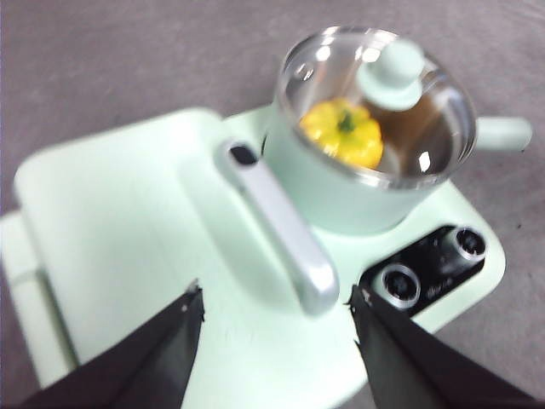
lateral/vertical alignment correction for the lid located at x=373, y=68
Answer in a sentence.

You'd go 6.7 cm to the right and 6.5 cm up.

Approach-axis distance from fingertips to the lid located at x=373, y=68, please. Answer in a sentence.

That'd be 19.2 cm.

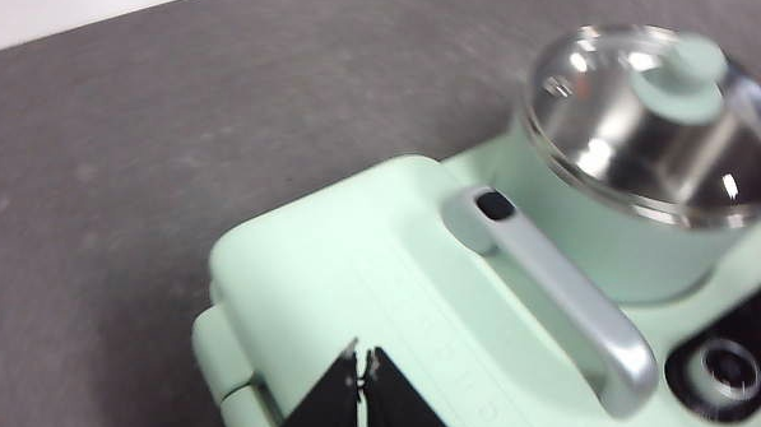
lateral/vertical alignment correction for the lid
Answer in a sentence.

You'd go 15.6 cm to the right and 1.5 cm up.

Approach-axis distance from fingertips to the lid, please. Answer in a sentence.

That'd be 21.9 cm.

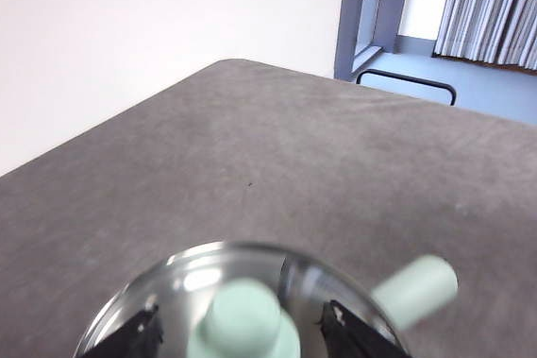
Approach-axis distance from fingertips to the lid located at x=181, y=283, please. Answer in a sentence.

That'd be 11.9 cm.

